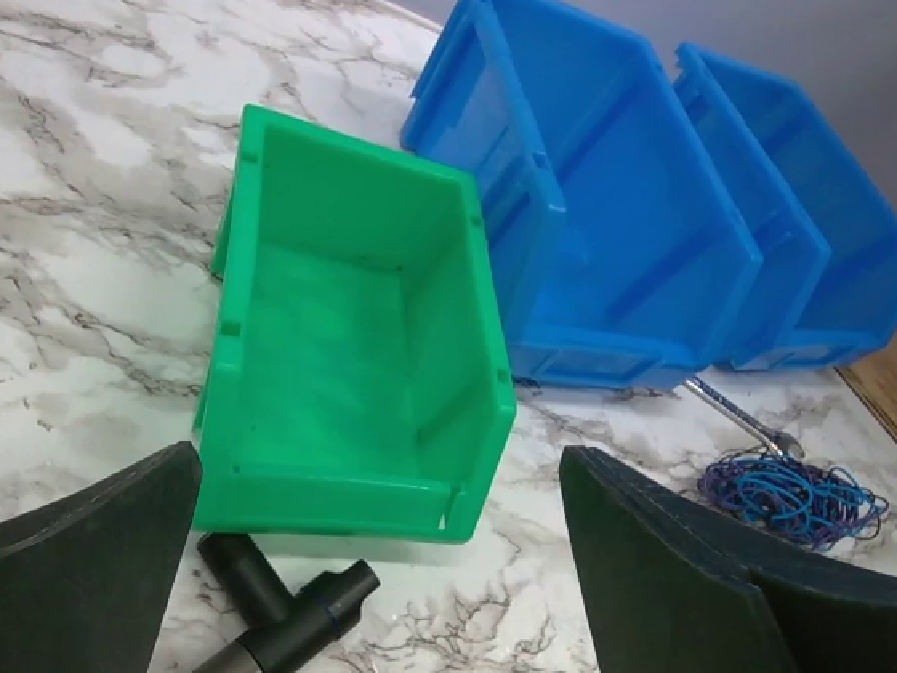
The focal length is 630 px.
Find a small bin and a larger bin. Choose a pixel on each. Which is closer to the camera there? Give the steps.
Small bin: at (357, 407), depth ≈ 31.9 cm
Larger bin: at (838, 287), depth ≈ 50.7 cm
Comparison: 31.9 < 50.7
Closer to the camera: small bin
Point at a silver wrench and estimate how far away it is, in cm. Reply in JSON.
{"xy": [777, 441], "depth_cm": 45.7}
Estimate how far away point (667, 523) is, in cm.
9.6
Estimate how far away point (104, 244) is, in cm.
30.6
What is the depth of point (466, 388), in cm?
28.0
